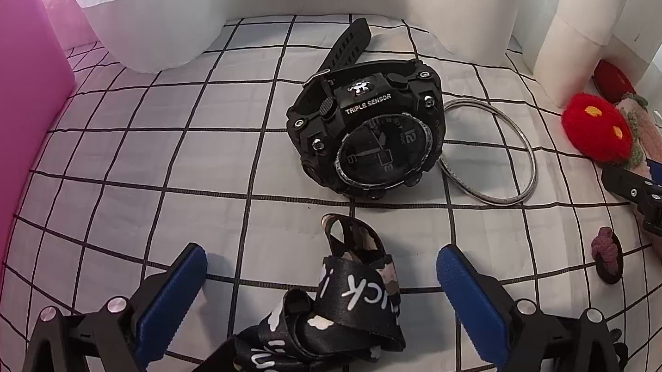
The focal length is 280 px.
<question>Is the right half of the image free of the black grid?</question>
<answer>yes</answer>
<question>Coming at the black grid from the side opposite the black digital watch: is that the right or left in the camera image?</question>
<answer>left</answer>
